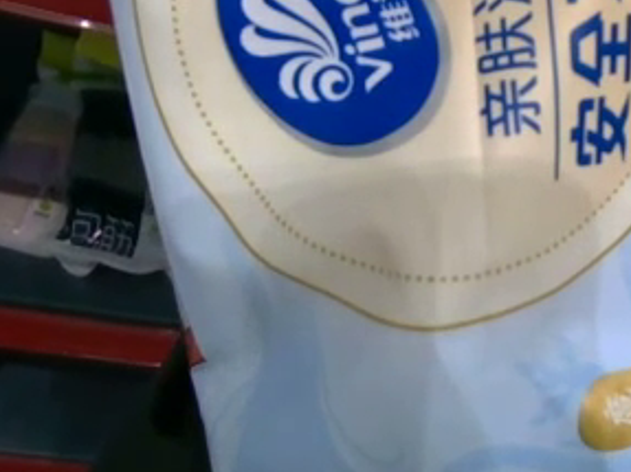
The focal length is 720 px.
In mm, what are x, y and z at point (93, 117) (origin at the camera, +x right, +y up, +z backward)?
(-199, 107, -693)

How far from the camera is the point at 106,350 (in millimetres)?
695

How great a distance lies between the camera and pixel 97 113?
694 millimetres

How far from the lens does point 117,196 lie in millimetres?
666

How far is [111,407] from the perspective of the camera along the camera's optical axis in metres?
1.028

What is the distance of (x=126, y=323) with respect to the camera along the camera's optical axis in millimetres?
677

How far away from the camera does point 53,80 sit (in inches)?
29.03

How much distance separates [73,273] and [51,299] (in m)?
0.029

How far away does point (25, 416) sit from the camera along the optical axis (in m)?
1.017

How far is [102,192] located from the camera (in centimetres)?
66.5

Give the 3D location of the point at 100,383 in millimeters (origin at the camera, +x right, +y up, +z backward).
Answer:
(-292, -204, -1041)

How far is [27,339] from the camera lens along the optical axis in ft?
2.263

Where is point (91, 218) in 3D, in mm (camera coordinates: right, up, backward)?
(-189, 15, -653)
